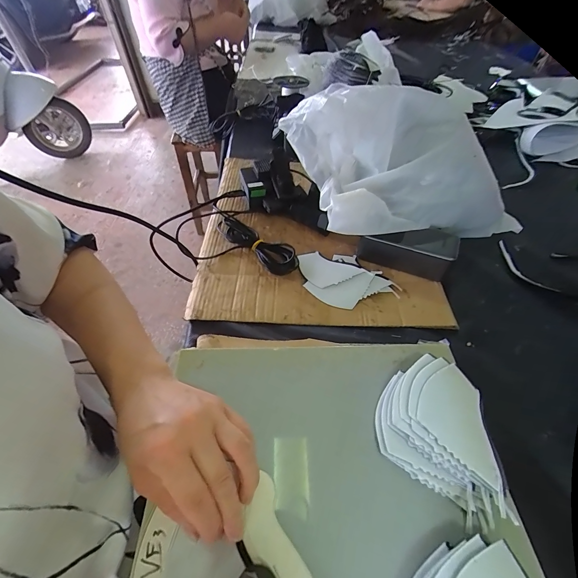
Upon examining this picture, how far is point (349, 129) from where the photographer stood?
42.9 cm

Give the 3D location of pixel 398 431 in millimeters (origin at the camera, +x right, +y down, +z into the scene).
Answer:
(94, 122, 252)

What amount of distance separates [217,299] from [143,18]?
1.016 m

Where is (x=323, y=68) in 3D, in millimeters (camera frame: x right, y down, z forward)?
(90, -571, 763)

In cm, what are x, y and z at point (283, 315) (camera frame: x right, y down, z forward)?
(-0.7, 3.4, 38.6)

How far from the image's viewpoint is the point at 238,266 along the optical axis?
17.62 inches

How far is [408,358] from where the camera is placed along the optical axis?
12.28 inches

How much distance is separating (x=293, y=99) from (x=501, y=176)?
50.6 centimetres

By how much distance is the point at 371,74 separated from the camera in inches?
28.70

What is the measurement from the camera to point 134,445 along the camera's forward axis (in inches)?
8.20

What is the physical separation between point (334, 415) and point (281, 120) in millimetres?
417

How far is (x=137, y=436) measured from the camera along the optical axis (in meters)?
0.208

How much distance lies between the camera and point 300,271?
435 mm

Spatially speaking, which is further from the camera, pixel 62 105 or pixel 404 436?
pixel 62 105

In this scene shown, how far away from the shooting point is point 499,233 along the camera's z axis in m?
0.512

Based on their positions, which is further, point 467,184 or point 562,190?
point 562,190

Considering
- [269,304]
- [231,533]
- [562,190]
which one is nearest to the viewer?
[231,533]

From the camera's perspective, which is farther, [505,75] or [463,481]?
[505,75]

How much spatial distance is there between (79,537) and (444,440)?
0.285m

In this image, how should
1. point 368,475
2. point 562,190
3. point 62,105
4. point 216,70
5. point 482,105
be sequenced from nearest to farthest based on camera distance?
1. point 368,475
2. point 562,190
3. point 482,105
4. point 216,70
5. point 62,105

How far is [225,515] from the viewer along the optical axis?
204 millimetres

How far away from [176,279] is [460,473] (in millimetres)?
1267

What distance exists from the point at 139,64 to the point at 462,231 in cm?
271.7
